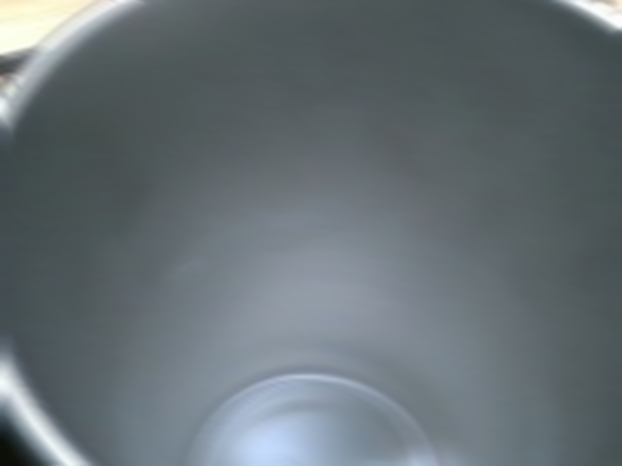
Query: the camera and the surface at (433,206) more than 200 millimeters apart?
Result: no
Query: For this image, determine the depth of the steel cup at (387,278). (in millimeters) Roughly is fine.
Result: 124 millimeters from the camera.
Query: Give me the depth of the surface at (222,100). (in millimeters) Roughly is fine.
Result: About 94 millimeters from the camera.
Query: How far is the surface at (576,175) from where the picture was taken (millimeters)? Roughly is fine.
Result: The camera is 90 millimeters from the surface at (576,175).
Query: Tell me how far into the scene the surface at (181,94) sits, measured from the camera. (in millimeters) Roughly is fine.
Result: The camera is 89 millimeters from the surface at (181,94).
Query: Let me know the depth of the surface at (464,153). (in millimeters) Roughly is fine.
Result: The surface at (464,153) sits about 101 millimeters away.
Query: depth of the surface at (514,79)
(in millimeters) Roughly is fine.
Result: That's 91 millimeters.
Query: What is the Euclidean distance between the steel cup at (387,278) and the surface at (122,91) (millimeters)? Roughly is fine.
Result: Around 62 millimeters, point to point.
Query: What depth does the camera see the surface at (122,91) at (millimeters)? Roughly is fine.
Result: I'd estimate 81 millimeters.
